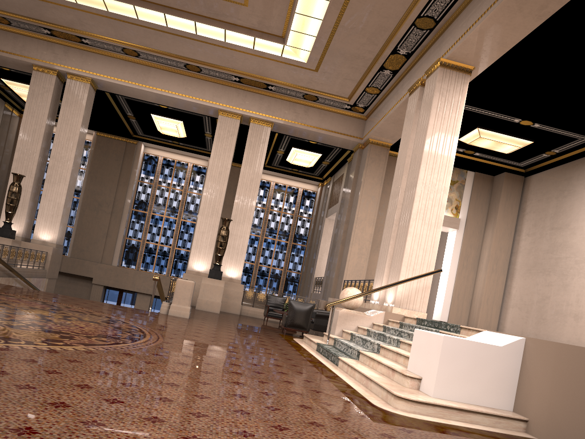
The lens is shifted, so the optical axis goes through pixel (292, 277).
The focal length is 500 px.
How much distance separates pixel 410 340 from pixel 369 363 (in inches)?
41.3

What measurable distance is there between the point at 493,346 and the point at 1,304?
6542mm

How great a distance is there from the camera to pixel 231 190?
75.3 ft

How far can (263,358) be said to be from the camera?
22.5 feet

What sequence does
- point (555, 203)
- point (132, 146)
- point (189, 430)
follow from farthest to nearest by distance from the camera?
point (132, 146), point (555, 203), point (189, 430)

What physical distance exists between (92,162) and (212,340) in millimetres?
17299

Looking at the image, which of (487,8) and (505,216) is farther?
(505,216)

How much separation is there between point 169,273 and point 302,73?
39.0 ft

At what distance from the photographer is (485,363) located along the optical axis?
5394 millimetres

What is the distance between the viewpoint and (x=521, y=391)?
534 centimetres

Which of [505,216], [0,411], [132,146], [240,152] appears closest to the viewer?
[0,411]

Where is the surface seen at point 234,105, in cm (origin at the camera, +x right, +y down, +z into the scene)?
(-186, -551, 1616)

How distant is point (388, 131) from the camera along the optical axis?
15205 mm

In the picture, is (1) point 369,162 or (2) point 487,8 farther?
(1) point 369,162

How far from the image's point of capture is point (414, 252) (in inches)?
408

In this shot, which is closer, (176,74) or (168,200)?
(176,74)

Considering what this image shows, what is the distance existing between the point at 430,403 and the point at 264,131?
13131mm

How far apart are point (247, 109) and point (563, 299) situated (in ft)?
36.2

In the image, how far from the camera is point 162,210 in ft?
76.0

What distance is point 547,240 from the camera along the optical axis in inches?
596

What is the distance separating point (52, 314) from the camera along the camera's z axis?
725 cm

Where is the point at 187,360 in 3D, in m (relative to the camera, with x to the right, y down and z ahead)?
(-1.15, 0.91, 5.51)

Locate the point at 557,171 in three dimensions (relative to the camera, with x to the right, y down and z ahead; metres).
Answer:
(8.07, -3.21, 15.34)
